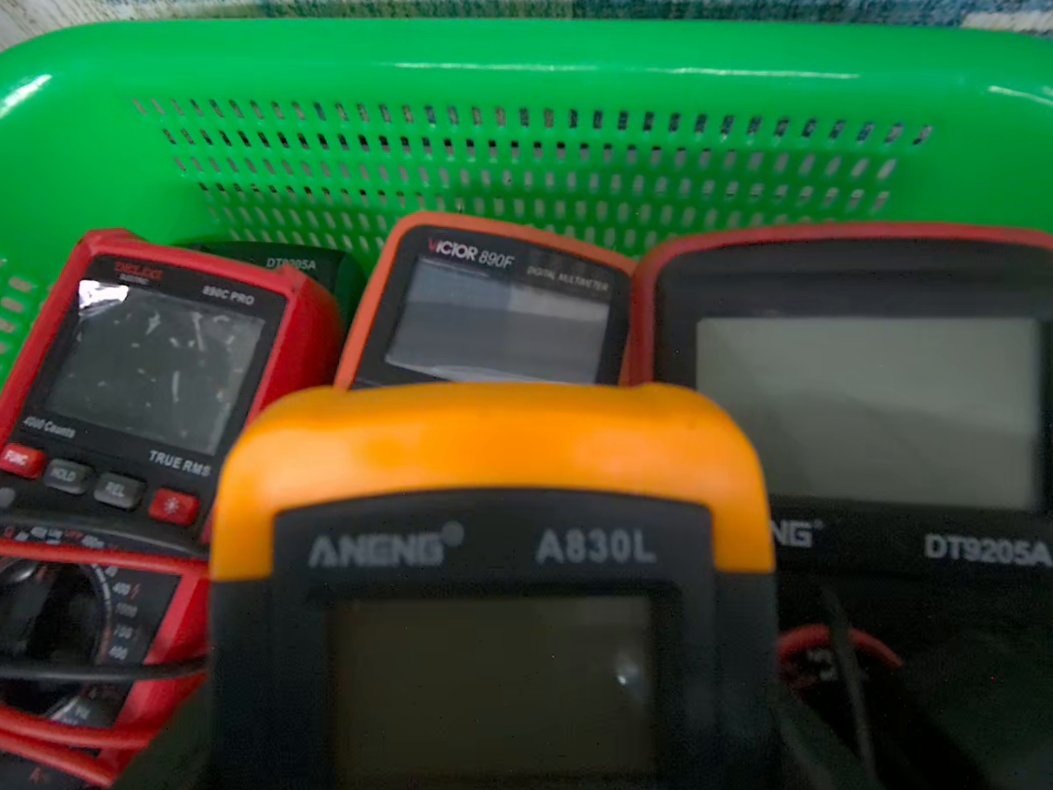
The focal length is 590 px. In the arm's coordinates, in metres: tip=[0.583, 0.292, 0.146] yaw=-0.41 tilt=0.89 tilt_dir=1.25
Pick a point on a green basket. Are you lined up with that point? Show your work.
Green basket: pixel (481, 63)
Spot straight below the gripper: (516, 655)
Gap right in the image ≈ -0.006 m
Gap up in the image ≈ 0.140 m
Image right, in the arm's axes = (cos(yaw), sin(yaw)) = (cos(-0.41), sin(-0.41)) = (0.917, -0.399)
Image up, in the arm's axes = (-sin(yaw), cos(yaw)) = (0.399, 0.917)
Move = gap right * image right + gap up * image up = -0.006 * (0.917, -0.399) + 0.140 * (0.399, 0.917) = (0.050, 0.131) m
Goal = tip + move = (0.583, 0.292) + (0.050, 0.131) = (0.633, 0.423) m
Length of the move = sqrt(0.050^2 + 0.131^2) = 0.140 m
Lined up (within 0.02 m)? 0.140 >= 0.02, so no
